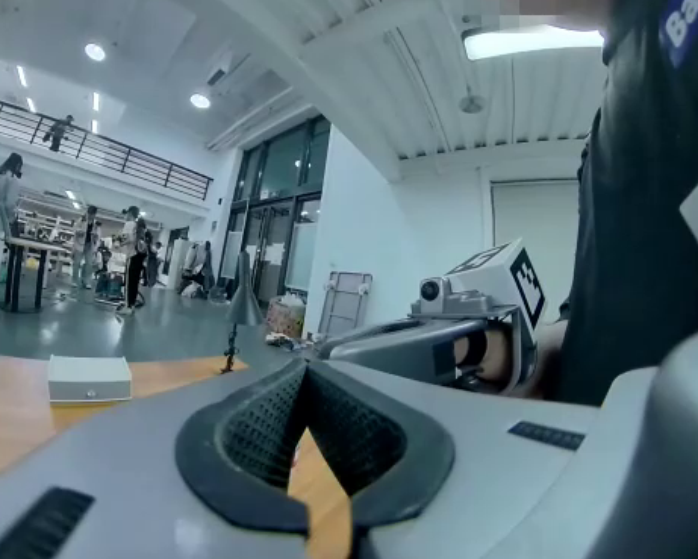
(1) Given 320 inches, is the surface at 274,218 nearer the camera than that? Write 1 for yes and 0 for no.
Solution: 1
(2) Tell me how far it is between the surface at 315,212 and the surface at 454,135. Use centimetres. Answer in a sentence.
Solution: The vector from the surface at 315,212 to the surface at 454,135 has a length of 254 centimetres.
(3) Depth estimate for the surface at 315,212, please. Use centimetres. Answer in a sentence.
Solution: From the viewpoint of this photo, the surface at 315,212 is 393 centimetres away.
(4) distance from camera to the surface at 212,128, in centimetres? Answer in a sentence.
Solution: The z-distance from the camera to the surface at 212,128 is 417 centimetres.
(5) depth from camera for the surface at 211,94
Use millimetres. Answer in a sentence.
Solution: The camera sees the surface at 211,94 at a depth of 3279 millimetres.
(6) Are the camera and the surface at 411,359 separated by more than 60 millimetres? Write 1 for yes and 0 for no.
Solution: 1
